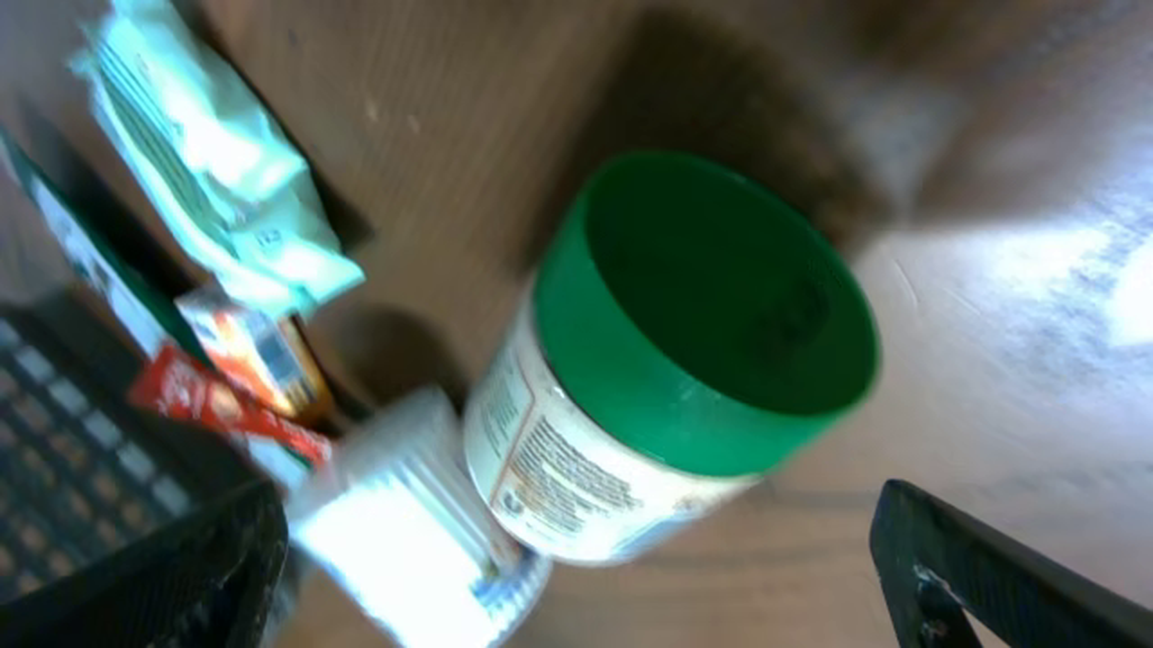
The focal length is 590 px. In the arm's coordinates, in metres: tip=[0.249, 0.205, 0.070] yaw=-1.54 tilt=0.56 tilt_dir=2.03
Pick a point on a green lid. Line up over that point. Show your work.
Green lid: pixel (707, 330)
Spot straight below the gripper: (618, 462)
Offset right in the picture ≈ 0.009 m
Offset up in the picture ≈ 0.026 m
Picture right, in the arm's axes = (cos(yaw), sin(yaw)) = (cos(-1.54), sin(-1.54)) = (0.031, -1.000)
Picture up, in the arm's axes = (-sin(yaw), cos(yaw)) = (1.000, 0.031)
Move = offset right × picture right + offset up × picture up = 0.009 × (0.031, -1.000) + 0.026 × (1.000, 0.031) = (0.026, -0.008) m
Target = tip + move = (0.249, 0.205) + (0.026, -0.008) = (0.275, 0.197) m
Distance to move = √(0.026² + (-0.008)²) = 0.027 m
Lined up already (within 0.02 m)? 0.027 ≥ 0.02, so no
